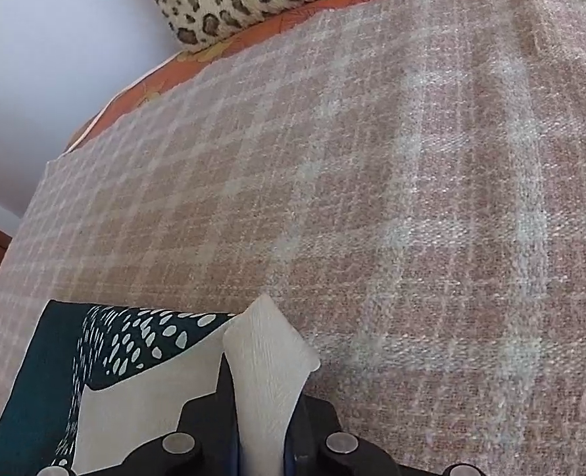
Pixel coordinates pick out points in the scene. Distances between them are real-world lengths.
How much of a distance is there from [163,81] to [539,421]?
0.423 meters

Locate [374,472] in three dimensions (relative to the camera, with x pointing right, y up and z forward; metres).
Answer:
(0.016, -0.044, 0.066)

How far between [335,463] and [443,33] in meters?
0.185

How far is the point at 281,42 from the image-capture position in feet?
0.843

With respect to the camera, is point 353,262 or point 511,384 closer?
point 511,384

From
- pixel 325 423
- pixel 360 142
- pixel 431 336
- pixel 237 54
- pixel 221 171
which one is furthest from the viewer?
pixel 237 54

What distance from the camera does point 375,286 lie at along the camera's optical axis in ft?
0.412

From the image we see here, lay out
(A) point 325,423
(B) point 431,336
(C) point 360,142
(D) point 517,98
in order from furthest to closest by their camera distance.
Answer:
(C) point 360,142
(D) point 517,98
(B) point 431,336
(A) point 325,423

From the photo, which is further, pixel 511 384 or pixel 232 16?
pixel 232 16

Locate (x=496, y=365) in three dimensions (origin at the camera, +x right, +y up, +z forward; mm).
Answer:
(54, -32, 92)

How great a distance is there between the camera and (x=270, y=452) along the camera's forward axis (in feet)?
0.256

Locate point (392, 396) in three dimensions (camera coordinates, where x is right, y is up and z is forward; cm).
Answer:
(2.9, -4.3, 10.4)

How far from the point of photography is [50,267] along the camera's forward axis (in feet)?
1.008

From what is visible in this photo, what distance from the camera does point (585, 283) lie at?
0.285ft

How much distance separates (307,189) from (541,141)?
96 mm

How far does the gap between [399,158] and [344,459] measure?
108 millimetres

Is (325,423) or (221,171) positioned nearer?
(325,423)

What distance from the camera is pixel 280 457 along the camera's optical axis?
77 mm

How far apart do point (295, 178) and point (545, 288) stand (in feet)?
0.371

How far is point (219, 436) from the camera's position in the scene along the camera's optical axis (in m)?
0.076

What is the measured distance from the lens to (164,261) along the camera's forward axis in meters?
0.202

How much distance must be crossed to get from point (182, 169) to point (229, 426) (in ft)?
0.631

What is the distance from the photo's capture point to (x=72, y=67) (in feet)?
1.849
